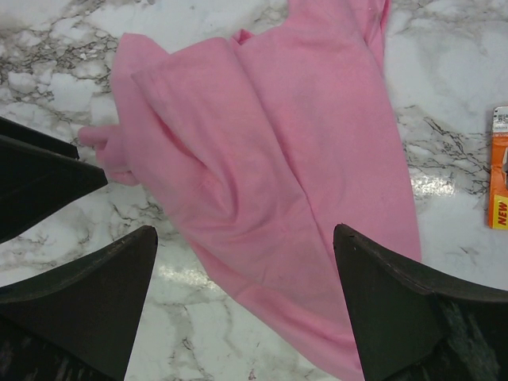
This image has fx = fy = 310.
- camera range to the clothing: 240 mm.
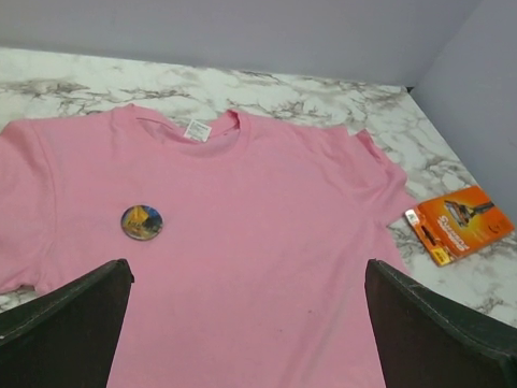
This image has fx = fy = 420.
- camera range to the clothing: 413 mm.
